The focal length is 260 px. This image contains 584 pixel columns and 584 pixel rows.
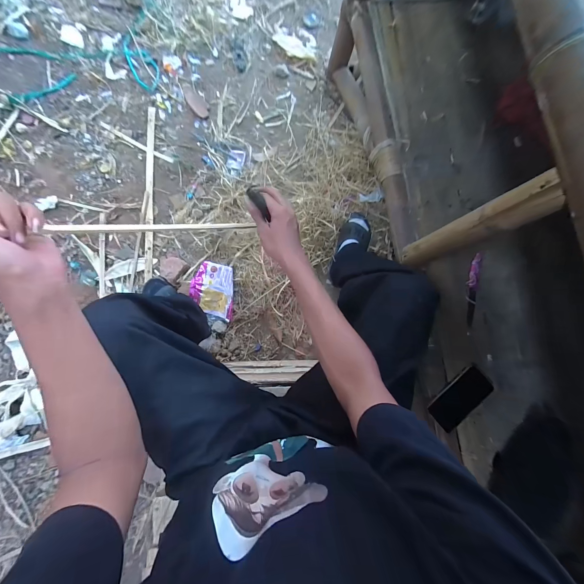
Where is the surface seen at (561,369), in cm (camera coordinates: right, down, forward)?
(58.3, 16.8, 57.0)

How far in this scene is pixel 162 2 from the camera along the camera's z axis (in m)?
0.968

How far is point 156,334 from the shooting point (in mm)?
429

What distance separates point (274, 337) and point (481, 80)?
98.0cm

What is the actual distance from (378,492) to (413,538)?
46 millimetres

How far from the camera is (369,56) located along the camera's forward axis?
29.12 inches

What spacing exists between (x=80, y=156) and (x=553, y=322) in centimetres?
144.0

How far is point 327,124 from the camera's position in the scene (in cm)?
99.5

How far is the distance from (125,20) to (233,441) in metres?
1.444

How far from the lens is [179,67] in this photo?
38.64 inches

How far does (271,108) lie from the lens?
3.271 feet

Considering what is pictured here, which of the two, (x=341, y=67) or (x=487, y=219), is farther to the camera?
(x=341, y=67)

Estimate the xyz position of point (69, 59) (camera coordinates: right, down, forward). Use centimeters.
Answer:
(-80.7, -84.3, 95.4)

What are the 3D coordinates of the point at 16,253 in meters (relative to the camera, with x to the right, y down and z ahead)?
(-0.251, -0.036, 0.240)

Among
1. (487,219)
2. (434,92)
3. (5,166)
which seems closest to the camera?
(487,219)

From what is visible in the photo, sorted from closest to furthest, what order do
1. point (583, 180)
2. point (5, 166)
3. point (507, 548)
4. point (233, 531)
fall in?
1. point (507, 548)
2. point (233, 531)
3. point (583, 180)
4. point (5, 166)

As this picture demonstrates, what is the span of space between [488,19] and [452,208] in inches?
24.13

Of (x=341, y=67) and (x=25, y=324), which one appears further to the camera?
(x=341, y=67)

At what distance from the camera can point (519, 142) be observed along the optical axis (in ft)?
2.321

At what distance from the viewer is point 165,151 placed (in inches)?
37.00

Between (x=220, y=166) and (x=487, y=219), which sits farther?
(x=220, y=166)

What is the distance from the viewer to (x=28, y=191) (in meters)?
0.888

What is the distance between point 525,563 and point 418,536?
0.195 ft
